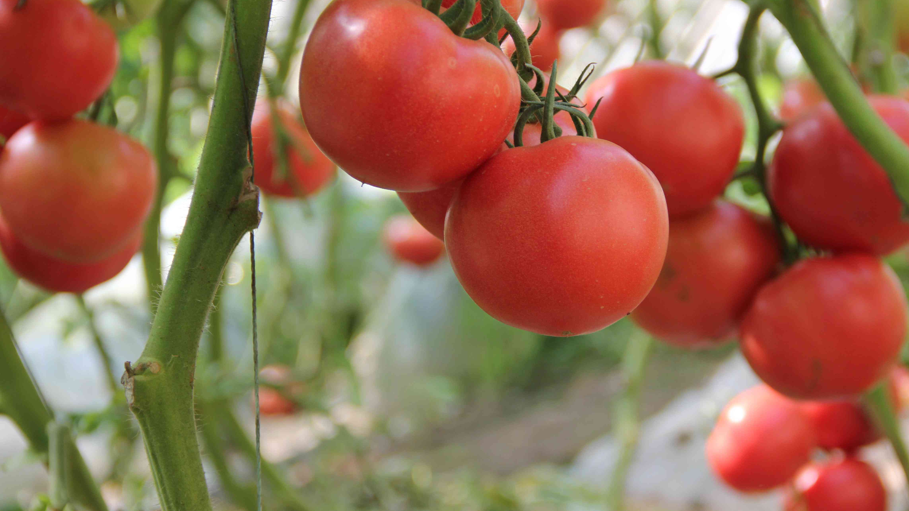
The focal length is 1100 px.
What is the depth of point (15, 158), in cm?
54.2
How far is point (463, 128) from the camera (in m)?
0.370
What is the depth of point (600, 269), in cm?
38.3
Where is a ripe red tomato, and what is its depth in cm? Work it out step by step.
Pixel: (560, 235)
Opposite edges: (448, 249), (667, 221)
Span in pixels = sqrt((667 - 448)^2 + (249 - 221)^2) = 221 px
Physical span: about 7.7 cm
Distance from the camera = focal length * physical span / span in pixels = 1100 * 7.7 / 221 = 38.3 cm
